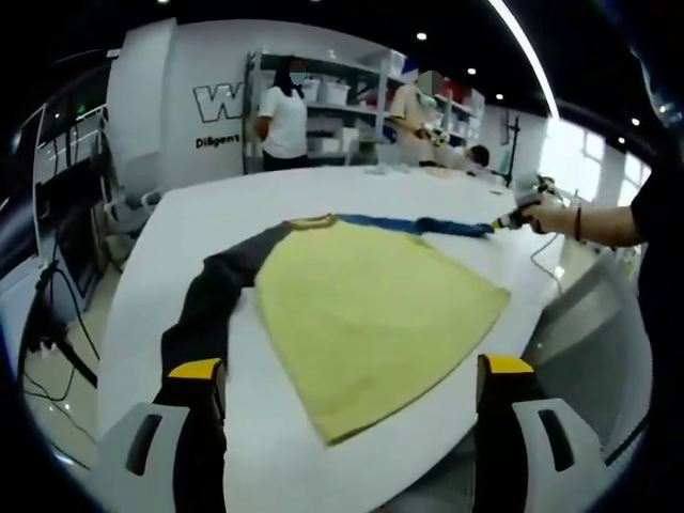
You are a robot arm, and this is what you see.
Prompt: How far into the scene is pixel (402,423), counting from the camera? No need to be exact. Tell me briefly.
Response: It's 7 inches away.

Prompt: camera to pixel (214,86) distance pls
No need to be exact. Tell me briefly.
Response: Around 65 inches.

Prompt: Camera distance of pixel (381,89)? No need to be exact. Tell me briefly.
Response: Estimated at 85 inches.

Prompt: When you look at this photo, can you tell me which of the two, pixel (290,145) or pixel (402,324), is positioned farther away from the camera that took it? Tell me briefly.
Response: The more distant is pixel (290,145).

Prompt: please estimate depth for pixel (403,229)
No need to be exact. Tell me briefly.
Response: The camera is 20 inches from pixel (403,229).

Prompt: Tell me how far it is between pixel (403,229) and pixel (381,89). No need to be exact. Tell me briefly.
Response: Approximately 101 inches.

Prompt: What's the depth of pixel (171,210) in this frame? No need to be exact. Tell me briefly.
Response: 23 inches.

